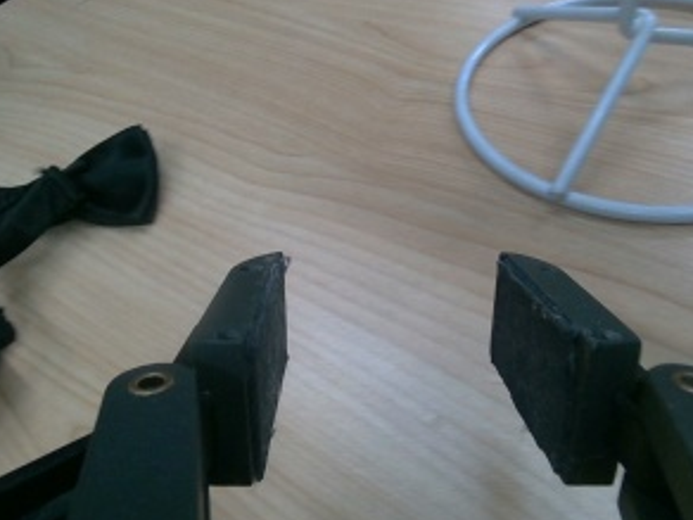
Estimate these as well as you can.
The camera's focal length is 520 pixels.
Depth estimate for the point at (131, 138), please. I'd estimate 21.5 centimeters.
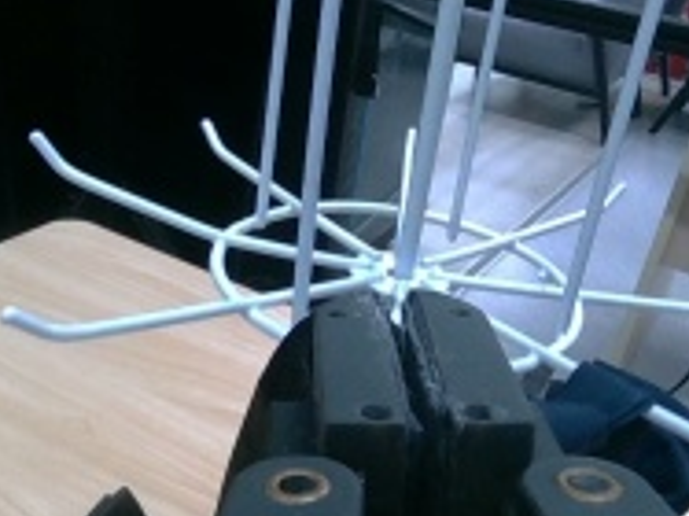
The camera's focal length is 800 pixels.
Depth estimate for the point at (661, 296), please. I'd estimate 155.1 centimeters.
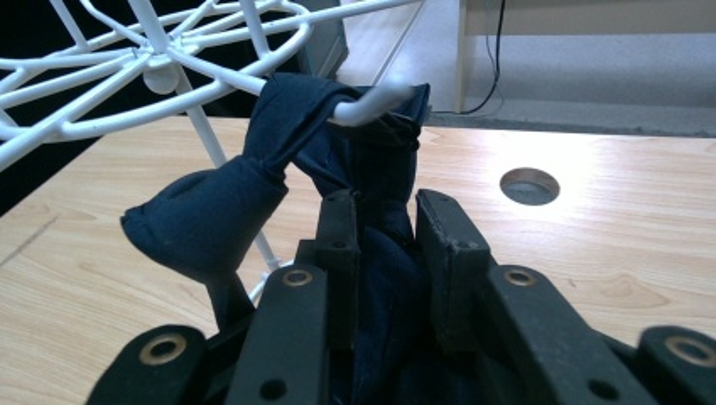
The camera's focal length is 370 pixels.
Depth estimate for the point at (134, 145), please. I'd estimate 47.7 centimeters.
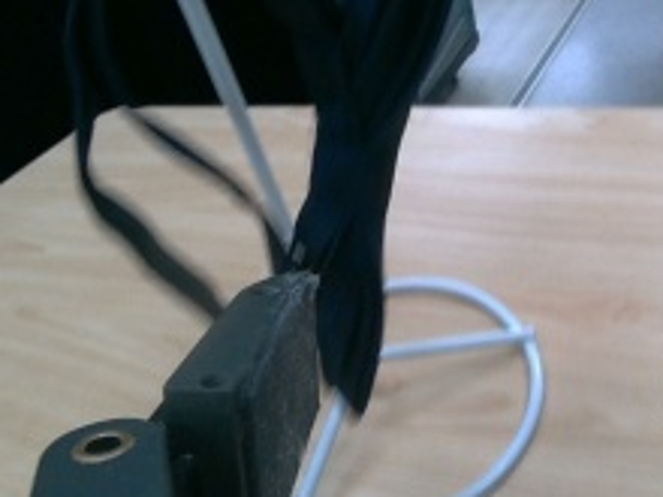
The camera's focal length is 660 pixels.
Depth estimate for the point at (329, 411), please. I'd estimate 27.2 centimeters.
